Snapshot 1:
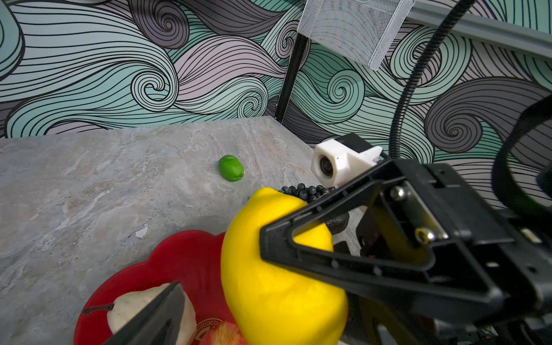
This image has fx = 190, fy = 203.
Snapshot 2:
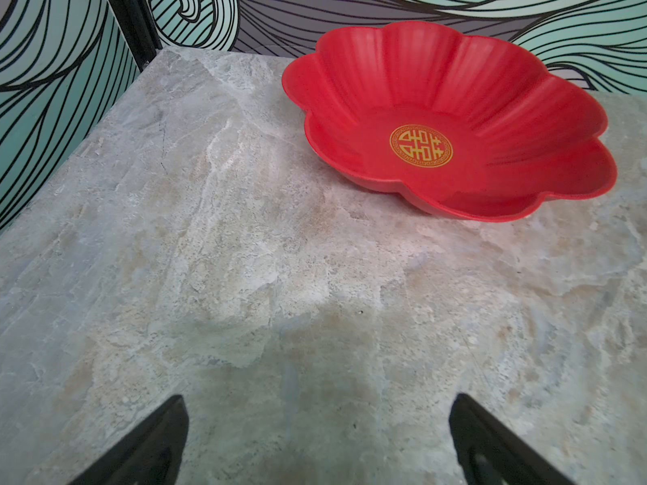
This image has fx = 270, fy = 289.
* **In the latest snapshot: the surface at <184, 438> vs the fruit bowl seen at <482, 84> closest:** The surface at <184, 438>.
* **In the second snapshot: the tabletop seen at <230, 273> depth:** 183 mm.
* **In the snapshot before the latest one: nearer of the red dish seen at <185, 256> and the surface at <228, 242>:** The surface at <228, 242>.
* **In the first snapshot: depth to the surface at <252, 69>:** 669 mm.
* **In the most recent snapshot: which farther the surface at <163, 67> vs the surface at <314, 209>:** The surface at <163, 67>.
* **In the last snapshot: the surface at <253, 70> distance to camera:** 332 mm.
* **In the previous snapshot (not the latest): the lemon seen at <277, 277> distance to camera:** 85 mm.
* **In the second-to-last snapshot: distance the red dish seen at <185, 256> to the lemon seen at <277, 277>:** 230 mm.
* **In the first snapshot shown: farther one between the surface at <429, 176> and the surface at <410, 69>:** The surface at <410, 69>.
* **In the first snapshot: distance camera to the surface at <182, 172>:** 432 mm.
